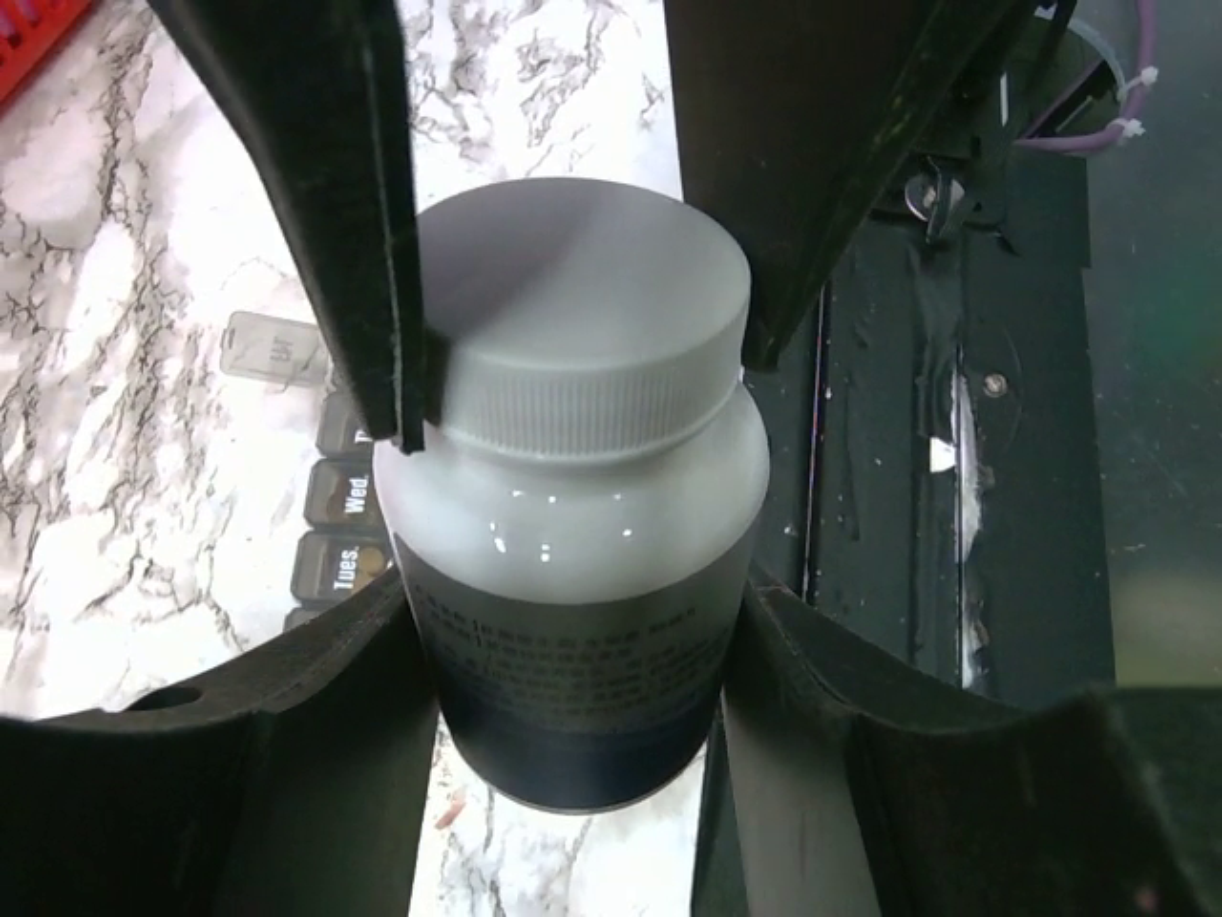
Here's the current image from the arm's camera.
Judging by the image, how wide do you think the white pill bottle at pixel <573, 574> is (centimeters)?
4.8 centimeters
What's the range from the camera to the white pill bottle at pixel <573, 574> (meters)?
0.084 meters
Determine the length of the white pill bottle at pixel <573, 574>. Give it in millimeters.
88 millimeters
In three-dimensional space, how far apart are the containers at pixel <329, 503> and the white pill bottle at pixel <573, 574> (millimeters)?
224 millimeters
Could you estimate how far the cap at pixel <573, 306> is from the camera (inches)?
3.0 inches
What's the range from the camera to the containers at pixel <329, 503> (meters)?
0.283 meters
